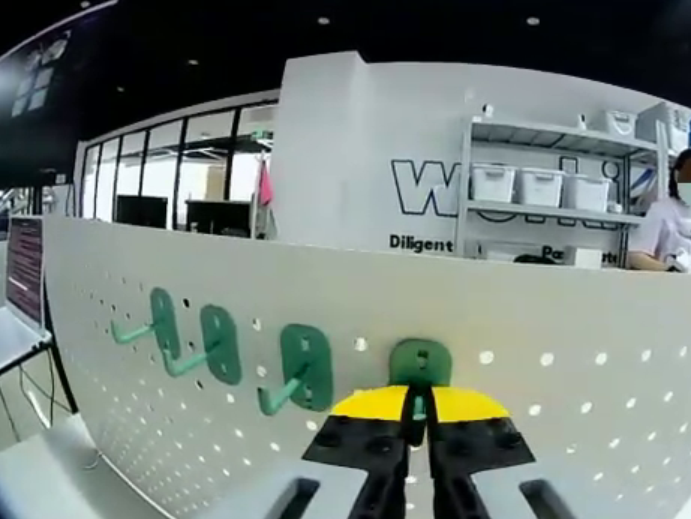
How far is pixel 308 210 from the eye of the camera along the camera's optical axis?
2657 millimetres

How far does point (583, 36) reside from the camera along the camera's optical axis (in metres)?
1.442

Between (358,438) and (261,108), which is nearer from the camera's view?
(358,438)

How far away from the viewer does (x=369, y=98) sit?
8.381 feet

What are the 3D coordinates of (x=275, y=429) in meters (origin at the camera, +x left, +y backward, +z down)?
(0.043, -0.154, 0.093)

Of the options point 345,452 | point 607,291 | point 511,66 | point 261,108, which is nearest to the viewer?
point 345,452

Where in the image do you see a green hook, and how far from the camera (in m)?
(421, 365), 0.120 m

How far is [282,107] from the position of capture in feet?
8.718

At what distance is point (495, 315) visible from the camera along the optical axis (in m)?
0.109

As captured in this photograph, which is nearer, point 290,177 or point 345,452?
point 345,452

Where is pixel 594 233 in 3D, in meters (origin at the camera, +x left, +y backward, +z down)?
(-1.994, -1.989, -0.186)

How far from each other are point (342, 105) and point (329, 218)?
3.189 ft

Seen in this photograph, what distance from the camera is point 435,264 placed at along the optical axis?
115 millimetres

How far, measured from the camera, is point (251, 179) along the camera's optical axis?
3530 mm

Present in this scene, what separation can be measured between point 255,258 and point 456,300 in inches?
3.48

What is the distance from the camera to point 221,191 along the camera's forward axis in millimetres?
3736

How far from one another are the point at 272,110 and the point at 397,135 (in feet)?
5.791

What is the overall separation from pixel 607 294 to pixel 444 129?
263.2 cm
